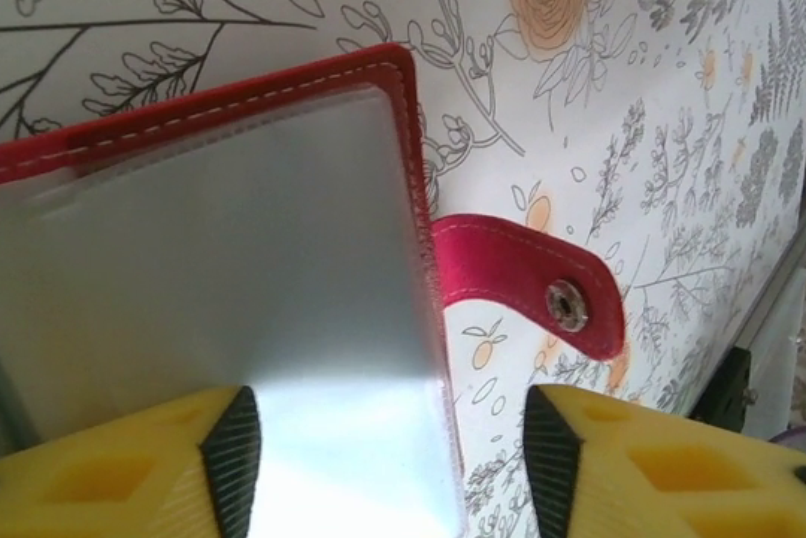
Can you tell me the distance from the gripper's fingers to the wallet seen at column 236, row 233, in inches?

1.5

